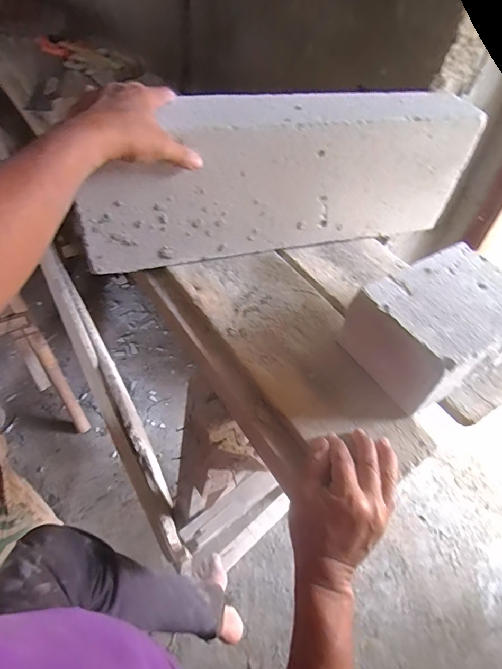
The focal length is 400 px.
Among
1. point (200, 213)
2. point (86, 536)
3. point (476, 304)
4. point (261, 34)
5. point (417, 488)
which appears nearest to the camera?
point (476, 304)

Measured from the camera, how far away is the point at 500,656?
44.78 inches

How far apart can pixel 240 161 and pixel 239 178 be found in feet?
0.075

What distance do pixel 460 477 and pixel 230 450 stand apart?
129.5cm

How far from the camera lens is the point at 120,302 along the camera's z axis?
1.892 metres

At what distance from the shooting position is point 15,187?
1.036ft

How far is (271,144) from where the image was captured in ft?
1.615

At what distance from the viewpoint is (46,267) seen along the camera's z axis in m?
1.012

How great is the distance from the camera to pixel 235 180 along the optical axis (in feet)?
1.696

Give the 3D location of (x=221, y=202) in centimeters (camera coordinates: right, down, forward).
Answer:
(-3.9, -17.6, 53.8)

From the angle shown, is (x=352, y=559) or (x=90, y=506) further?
(x=90, y=506)

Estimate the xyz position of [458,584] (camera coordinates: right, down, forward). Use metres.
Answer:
(0.647, 0.777, 1.258)

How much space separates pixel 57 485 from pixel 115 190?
4.026ft

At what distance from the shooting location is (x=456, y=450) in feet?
5.005

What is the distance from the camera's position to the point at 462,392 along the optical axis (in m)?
0.494

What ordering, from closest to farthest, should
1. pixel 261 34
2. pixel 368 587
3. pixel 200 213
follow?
1. pixel 200 213
2. pixel 261 34
3. pixel 368 587

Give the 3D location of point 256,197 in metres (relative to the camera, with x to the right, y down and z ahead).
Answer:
(0.008, -0.185, 0.546)

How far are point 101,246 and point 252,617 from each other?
1.177m

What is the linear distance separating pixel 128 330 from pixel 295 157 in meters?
1.449

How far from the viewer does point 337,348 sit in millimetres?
517

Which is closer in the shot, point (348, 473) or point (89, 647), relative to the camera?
point (89, 647)

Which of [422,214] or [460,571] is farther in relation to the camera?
[460,571]

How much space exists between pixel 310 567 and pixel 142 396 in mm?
1348
